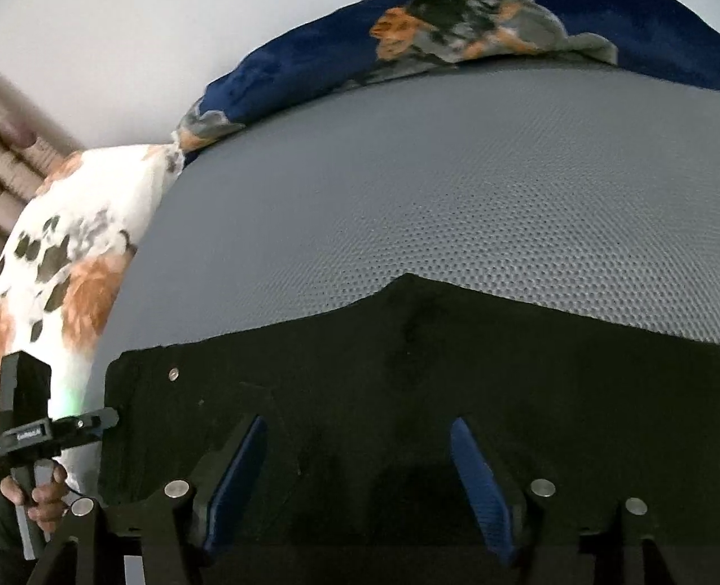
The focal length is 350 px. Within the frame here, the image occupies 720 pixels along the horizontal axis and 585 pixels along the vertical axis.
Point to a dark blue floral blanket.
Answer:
(501, 25)

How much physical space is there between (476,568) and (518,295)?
6.23 inches

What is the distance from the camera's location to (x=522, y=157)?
0.815 feet

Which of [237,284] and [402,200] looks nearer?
[402,200]

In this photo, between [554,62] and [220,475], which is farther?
[554,62]

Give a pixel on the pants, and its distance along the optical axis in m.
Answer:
[530, 386], 0.166 m

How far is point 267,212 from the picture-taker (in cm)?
34.6

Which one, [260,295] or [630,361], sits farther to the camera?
[260,295]

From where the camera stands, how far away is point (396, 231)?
10.25 inches

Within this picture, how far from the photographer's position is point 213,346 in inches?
10.54

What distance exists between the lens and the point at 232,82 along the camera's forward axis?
0.428 meters

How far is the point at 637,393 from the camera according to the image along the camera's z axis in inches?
5.38

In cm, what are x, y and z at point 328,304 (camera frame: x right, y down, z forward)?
(-2.3, 0.9, 25.2)

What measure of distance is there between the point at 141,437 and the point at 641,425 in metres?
0.367

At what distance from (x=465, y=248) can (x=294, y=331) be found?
133mm

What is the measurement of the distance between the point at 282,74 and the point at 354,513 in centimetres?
48.2

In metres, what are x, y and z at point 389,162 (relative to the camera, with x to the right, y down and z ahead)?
(0.027, -0.121, 0.306)

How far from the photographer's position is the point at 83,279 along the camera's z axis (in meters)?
0.415

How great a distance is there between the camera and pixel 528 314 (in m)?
0.182
